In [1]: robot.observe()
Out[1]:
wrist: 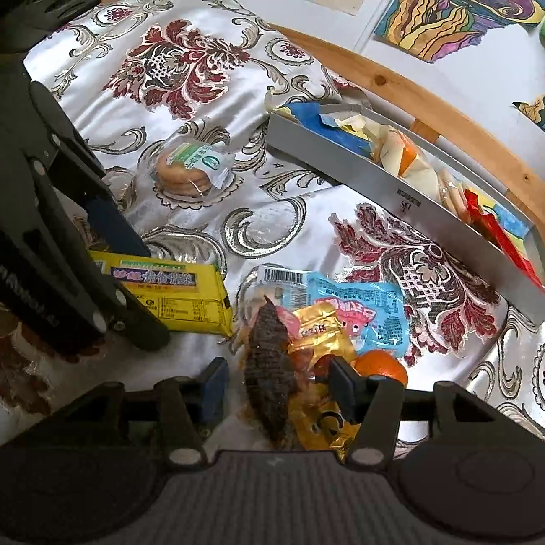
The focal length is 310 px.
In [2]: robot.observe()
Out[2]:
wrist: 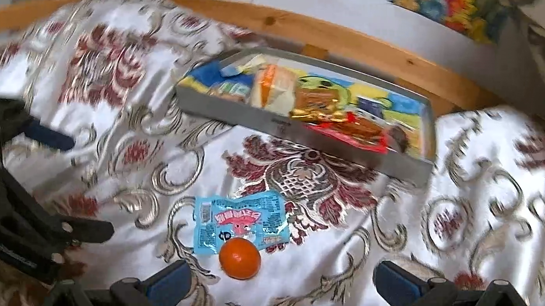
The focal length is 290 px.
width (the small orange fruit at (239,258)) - 3.7 cm
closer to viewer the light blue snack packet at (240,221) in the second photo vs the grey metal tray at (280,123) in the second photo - the light blue snack packet
